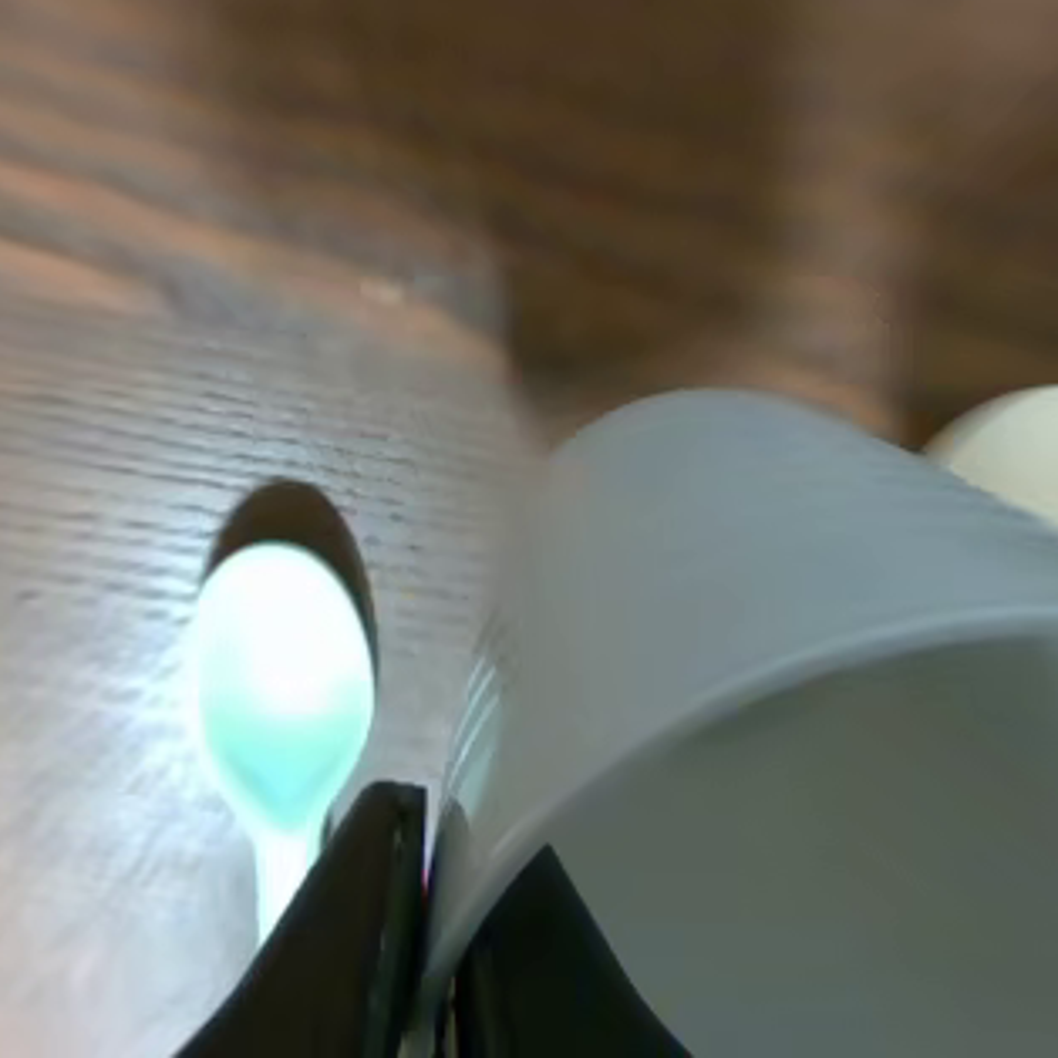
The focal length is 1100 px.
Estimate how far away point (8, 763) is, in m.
0.211
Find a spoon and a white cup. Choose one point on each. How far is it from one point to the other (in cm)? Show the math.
Spoon: pixel (274, 638), depth ~ 20.0 cm
White cup: pixel (941, 793), depth ~ 13.2 cm
Difference across the image ~ 9.0 cm
Depth difference = 20.0 - 13.2 = 6.8 cm
Straight-line distance = sqrt(difference across the image**2 + depth difference**2) = sqrt(9.0**2 + 6.8**2) = 11.3 cm
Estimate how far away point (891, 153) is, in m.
0.192
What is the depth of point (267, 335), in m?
0.193
